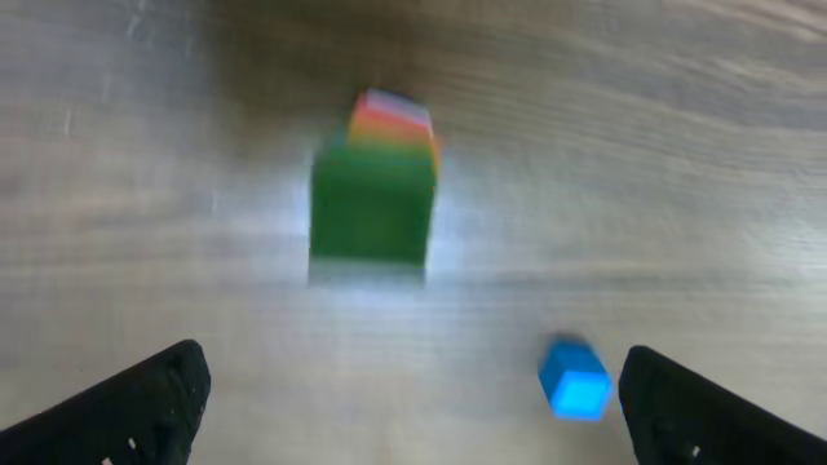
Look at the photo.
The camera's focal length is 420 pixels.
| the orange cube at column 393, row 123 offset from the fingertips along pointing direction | 7.1 cm |
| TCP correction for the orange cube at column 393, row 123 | left: 0.8 cm; up: 4.0 cm |
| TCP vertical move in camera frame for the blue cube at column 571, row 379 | down |
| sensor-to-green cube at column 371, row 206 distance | 11.3 cm |
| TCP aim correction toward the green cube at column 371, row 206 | left: 1.1 cm; up: 2.8 cm |
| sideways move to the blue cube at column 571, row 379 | right: 8.1 cm |
